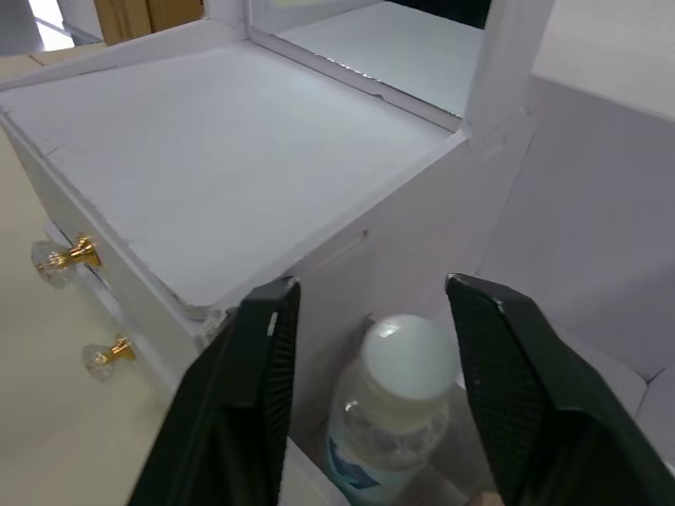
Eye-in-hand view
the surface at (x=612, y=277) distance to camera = 18.7 cm
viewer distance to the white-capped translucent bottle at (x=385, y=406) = 10.8 cm
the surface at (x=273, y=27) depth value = 21.2 cm
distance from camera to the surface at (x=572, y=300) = 20.6 cm
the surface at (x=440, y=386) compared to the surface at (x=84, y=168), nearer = The surface at (x=440, y=386)
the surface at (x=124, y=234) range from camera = 11.6 cm
